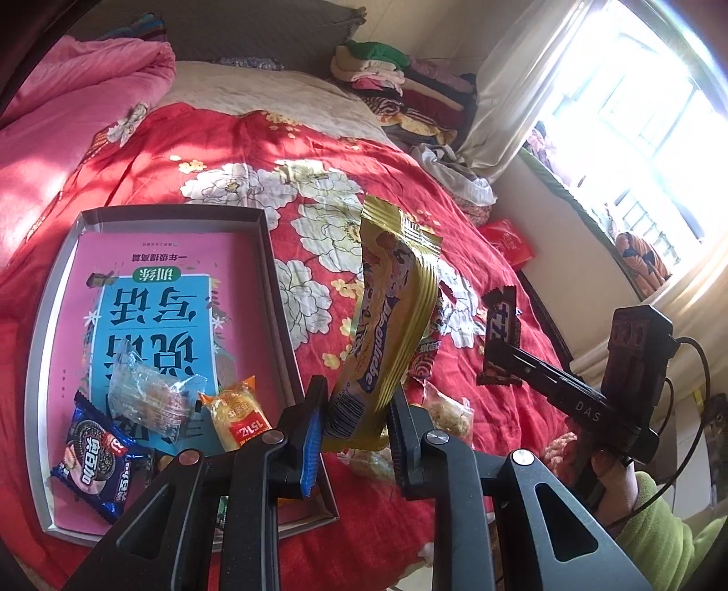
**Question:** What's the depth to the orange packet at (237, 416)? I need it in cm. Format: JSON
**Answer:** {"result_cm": 16.7}

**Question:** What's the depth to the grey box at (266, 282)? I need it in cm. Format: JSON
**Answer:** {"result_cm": 25.8}

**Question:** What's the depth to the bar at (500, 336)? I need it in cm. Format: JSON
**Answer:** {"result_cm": 20.3}

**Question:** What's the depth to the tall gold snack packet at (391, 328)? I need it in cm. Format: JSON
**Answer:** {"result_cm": 9.5}

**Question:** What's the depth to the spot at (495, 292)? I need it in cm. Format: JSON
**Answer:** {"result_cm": 21.3}

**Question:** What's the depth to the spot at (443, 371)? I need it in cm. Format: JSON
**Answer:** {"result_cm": 29.5}

